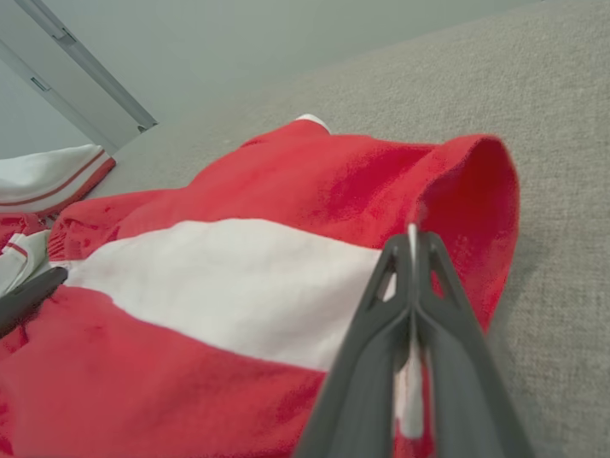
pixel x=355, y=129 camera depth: 0.243 m
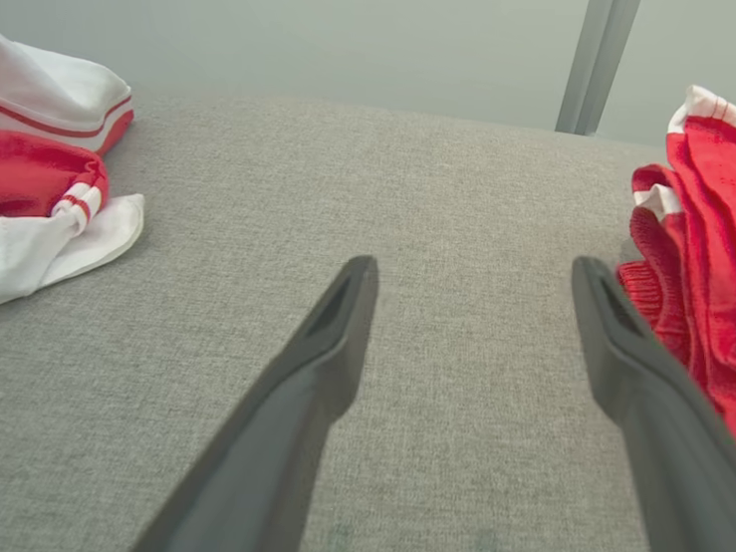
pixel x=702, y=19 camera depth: 0.523 m
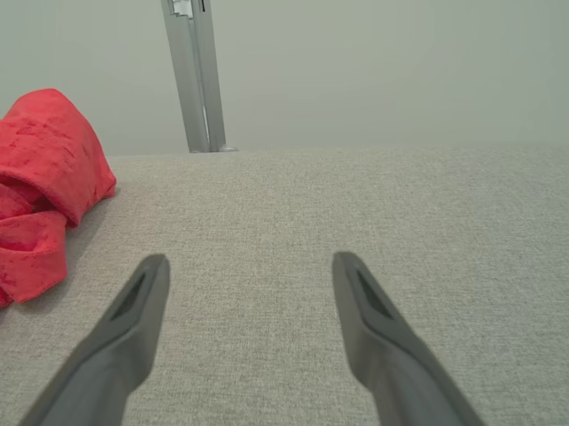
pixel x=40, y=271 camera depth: 0.225 m
